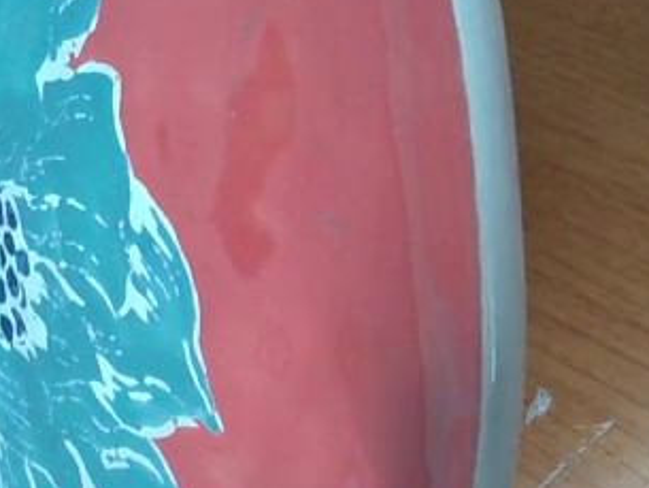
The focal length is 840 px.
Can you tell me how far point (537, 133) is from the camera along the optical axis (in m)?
0.15

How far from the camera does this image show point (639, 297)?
5.65 inches

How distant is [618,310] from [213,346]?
72mm

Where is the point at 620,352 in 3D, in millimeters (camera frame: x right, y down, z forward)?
(53, 20, 147)

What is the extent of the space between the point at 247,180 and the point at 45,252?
68 millimetres

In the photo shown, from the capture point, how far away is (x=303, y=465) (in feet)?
0.41

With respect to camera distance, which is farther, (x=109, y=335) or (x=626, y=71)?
(x=109, y=335)

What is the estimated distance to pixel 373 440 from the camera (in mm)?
112

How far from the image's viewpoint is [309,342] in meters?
0.12

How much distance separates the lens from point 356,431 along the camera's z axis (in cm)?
11.5

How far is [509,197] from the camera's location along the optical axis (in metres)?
0.09

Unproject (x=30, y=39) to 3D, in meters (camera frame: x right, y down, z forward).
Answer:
(-0.058, -0.040, 0.173)

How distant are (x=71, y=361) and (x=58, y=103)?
0.05 m

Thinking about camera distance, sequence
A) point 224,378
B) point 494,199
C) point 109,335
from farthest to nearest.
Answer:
point 109,335, point 224,378, point 494,199

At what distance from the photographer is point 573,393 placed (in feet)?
0.50

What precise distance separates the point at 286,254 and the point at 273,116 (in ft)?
0.07

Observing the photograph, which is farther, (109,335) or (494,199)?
(109,335)

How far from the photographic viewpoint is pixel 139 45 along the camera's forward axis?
14.7 centimetres

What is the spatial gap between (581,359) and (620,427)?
1.4cm

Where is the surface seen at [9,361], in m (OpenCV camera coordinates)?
(-0.073, 0.028, 0.196)

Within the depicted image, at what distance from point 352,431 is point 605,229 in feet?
0.20

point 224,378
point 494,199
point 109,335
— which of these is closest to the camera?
point 494,199
